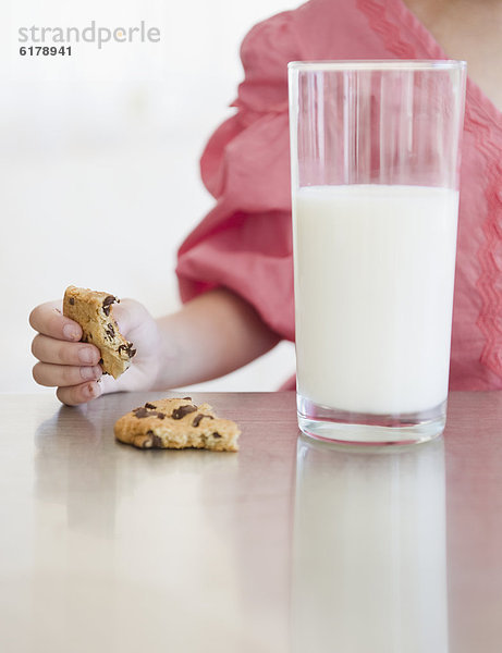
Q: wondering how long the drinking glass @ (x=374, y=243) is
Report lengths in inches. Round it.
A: Around 6 inches, longest side.
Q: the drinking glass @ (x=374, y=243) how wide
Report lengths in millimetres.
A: About 60 millimetres across.
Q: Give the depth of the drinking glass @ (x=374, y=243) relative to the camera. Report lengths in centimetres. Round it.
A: That's 53 centimetres.
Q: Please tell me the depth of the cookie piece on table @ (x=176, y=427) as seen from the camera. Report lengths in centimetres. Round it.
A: It's 56 centimetres away.
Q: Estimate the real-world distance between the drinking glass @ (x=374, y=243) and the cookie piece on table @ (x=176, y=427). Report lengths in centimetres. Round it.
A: ~11 centimetres
